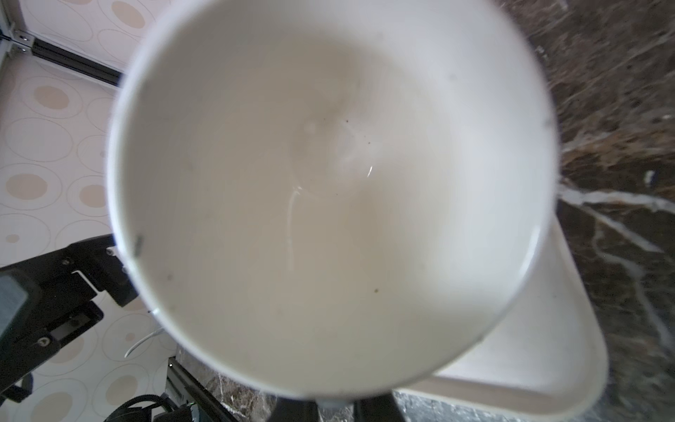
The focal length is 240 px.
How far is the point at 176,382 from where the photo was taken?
1.849 feet

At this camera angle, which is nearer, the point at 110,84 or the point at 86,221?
the point at 86,221

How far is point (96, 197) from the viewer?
2.034 feet

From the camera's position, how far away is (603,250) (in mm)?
109

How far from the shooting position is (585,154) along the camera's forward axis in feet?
0.385

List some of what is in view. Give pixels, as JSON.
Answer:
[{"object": "mug", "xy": [329, 183]}]

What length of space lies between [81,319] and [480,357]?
1.002ft

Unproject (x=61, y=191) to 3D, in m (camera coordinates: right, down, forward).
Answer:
(-0.680, -0.041, 0.579)

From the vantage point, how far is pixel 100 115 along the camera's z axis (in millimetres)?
660

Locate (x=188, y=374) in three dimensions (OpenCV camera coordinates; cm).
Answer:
(-32.9, 34.1, 51.8)

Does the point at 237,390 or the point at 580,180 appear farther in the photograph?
the point at 237,390

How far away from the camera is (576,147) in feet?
0.395

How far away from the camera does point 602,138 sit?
0.114 m

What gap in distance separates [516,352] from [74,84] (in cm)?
103.0

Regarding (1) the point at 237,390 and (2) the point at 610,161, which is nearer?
(2) the point at 610,161

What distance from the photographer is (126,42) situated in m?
0.608

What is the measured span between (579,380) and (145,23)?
2.889ft
